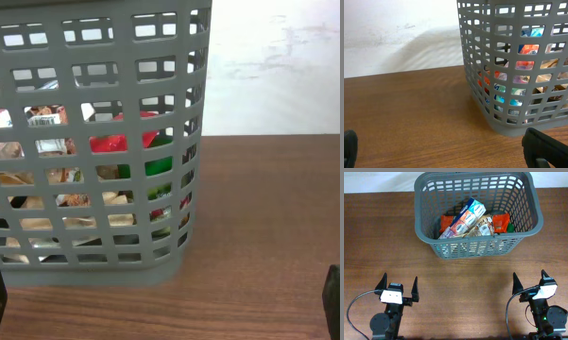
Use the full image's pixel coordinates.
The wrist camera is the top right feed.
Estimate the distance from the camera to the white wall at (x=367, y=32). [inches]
20.1 inches.
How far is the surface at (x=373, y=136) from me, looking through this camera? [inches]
12.5 inches.
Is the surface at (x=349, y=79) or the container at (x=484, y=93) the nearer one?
The container at (x=484, y=93).
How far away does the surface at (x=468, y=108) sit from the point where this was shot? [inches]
15.6 inches.
